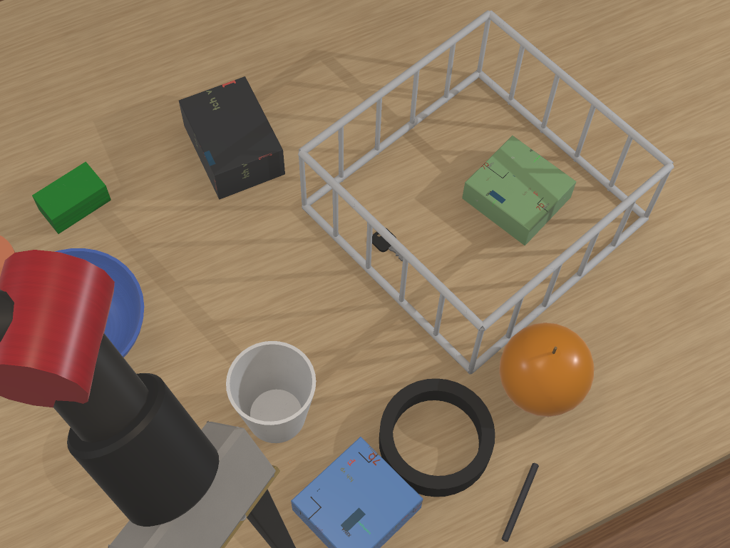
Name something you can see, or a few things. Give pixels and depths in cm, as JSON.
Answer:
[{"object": "block", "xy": [72, 198], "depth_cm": 105.3}]

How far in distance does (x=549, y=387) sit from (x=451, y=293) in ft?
0.37

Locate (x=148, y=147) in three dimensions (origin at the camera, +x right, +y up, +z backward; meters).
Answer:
(-0.214, 0.125, -1.112)

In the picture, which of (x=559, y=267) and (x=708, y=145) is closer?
(x=559, y=267)

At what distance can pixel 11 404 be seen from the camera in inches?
38.93

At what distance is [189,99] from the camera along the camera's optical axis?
1084mm

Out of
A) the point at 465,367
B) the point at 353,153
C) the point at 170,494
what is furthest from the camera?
the point at 353,153

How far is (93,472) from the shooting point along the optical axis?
0.68 meters

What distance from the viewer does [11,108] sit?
3.710ft

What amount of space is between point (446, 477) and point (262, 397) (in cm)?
17.7

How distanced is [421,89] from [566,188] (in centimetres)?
19.1

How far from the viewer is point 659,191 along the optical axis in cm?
103.3

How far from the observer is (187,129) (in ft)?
3.63

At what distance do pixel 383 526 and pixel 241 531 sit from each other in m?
0.12

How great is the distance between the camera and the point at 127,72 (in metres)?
1.15

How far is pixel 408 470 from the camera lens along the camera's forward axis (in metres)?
0.94

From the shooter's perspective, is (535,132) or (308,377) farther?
(535,132)

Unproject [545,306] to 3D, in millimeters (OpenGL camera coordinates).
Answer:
(166, -30, -1031)
